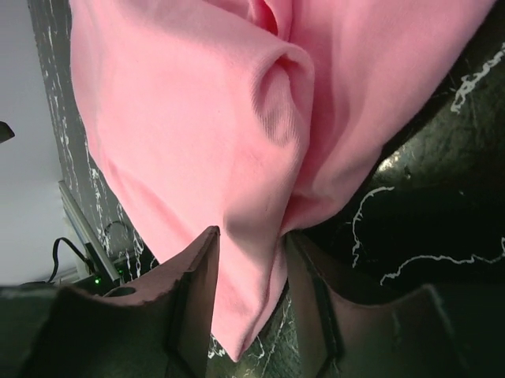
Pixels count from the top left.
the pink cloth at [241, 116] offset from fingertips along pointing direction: 0.013 m
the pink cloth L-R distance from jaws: left 0.004 m
